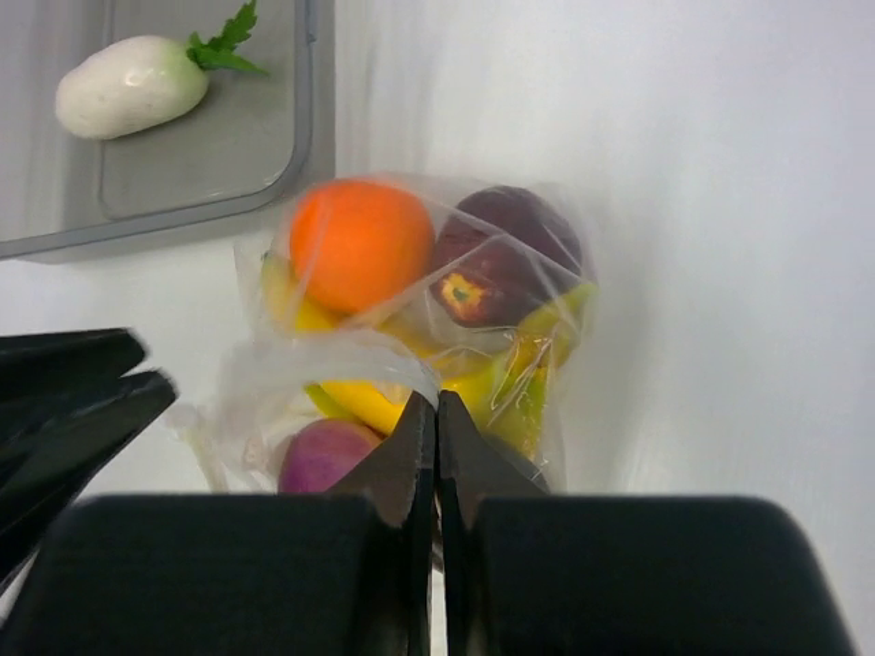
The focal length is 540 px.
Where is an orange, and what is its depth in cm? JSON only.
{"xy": [362, 233], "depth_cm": 26.5}
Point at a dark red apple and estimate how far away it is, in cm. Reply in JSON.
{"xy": [494, 286], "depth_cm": 26.9}
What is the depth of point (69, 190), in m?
0.440
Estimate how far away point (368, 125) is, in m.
0.383
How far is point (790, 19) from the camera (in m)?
0.320
